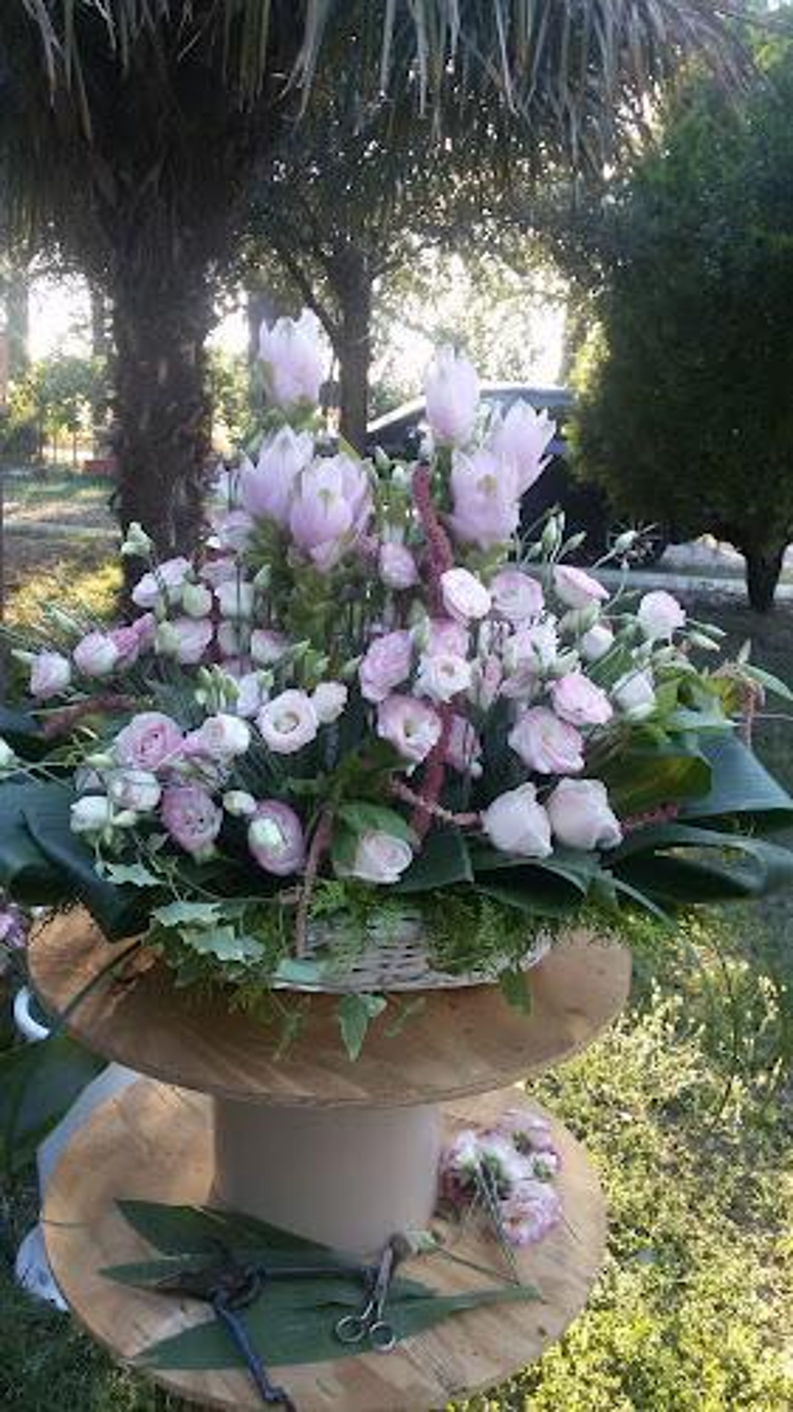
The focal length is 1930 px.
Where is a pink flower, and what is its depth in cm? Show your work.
Position in the image: (331, 509)
Edge pixels: (317, 566), (345, 456)
Size in the image = √((345 - 317)² + (566 - 456)²) = 114 px
True size ≈ 12.2 cm
Depth = focal length × true size / size in the image = 1930 × 12.2 / 114 = 206.5 cm
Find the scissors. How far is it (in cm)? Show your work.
Position in the image: (373, 1311)
Edge pixels: (359, 1342), (390, 1241)
Size in the image = √((390 - 359)² + (1342 - 1241)²) = 106 px
True size ≈ 12.6 cm
Depth = focal length × true size / size in the image = 1930 × 12.6 / 106 = 229.4 cm
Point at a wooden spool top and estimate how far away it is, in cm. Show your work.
Position in the image: (320, 1057)
Edge pixels: (43, 1001), (608, 1023)
Size in the image = √((608 - 43)² + (1023 - 1001)²) = 565 px
True size ≈ 65.0 cm
Depth = focal length × true size / size in the image = 1930 × 65.0 / 565 = 222.0 cm
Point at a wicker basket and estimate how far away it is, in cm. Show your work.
Position in the image: (393, 964)
Edge pixels: (275, 981), (546, 953)
Size in the image = √((546 - 275)² + (981 - 953)²) = 272 px
True size ≈ 30.1 cm
Depth = focal length × true size / size in the image = 1930 × 30.1 / 272 = 213.6 cm
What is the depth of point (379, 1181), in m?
2.379
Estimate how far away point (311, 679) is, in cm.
210.9
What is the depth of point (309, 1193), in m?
2.360
